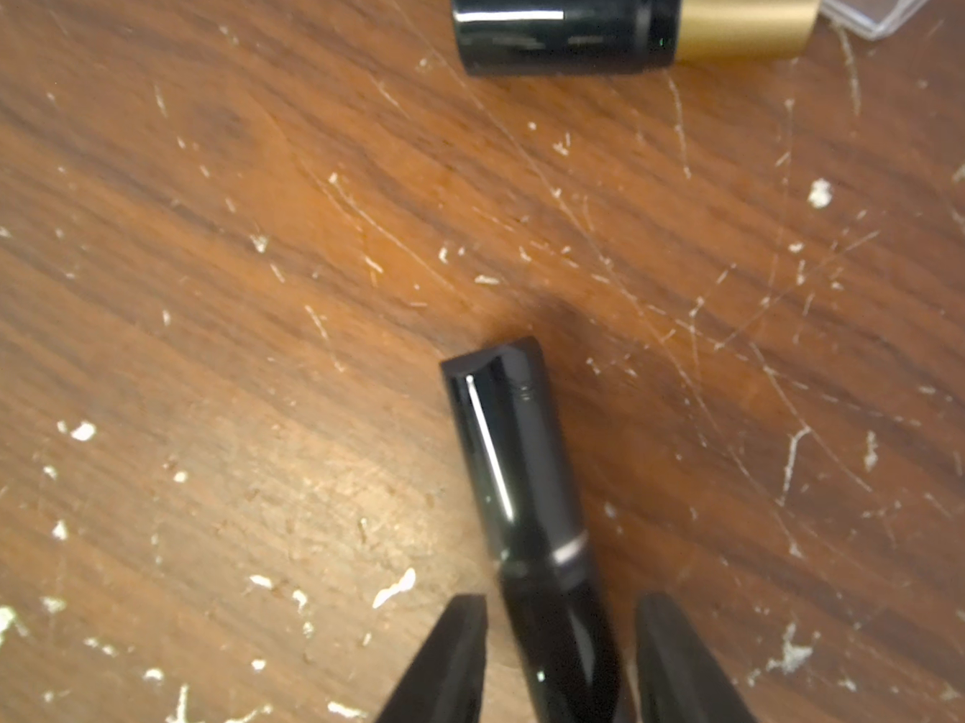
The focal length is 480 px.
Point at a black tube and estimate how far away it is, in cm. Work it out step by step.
Location: (561, 6)
Endpoints: (452, 8), (680, 2)
Size in the image = √((680 - 452)² + (8 - 2)²) = 228 px
Actual size ≈ 4.2 cm
Depth = focal length · actual size / size in the image = 480 · 4.2 / 228 = 8.8 cm
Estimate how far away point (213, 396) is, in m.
0.118
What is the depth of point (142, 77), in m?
0.118
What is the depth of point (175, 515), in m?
0.120
